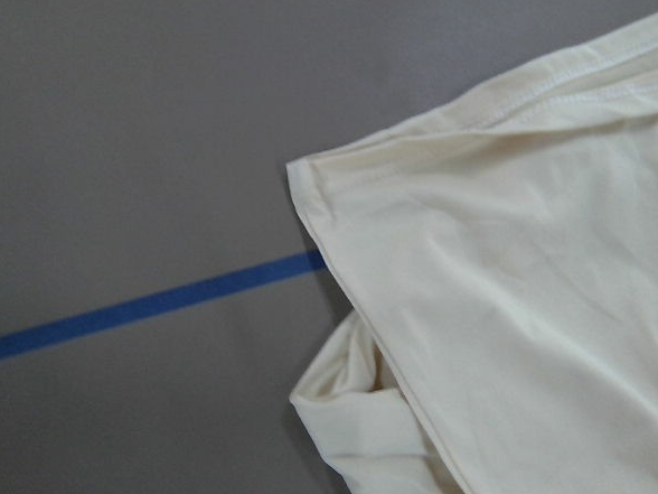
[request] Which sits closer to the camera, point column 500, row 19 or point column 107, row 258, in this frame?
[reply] Point column 107, row 258
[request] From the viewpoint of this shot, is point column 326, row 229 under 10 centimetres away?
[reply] No
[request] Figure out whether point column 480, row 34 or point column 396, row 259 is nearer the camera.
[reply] Point column 396, row 259
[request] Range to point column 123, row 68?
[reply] 26.1 centimetres
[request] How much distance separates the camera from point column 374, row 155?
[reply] 24.7 centimetres
